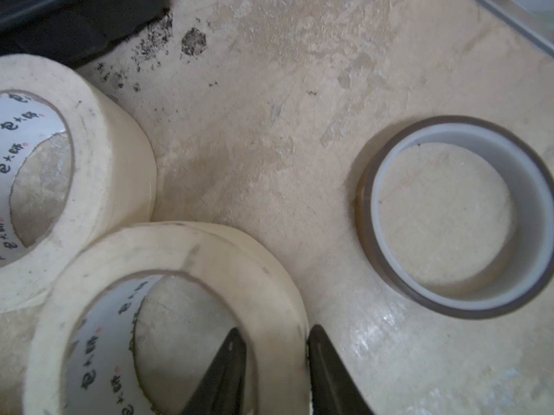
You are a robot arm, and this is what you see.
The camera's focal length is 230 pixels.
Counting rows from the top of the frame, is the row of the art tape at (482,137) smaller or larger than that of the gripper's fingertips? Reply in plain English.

The row number is smaller for the art tape at (482,137).

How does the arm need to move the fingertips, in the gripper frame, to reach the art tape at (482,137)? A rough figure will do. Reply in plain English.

Estimate: 0.10 m right, 0.06 m up and 0.06 m forward.

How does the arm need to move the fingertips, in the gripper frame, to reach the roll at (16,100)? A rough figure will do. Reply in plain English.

Estimate: 0.13 m left, 0.08 m up and 0.07 m forward.

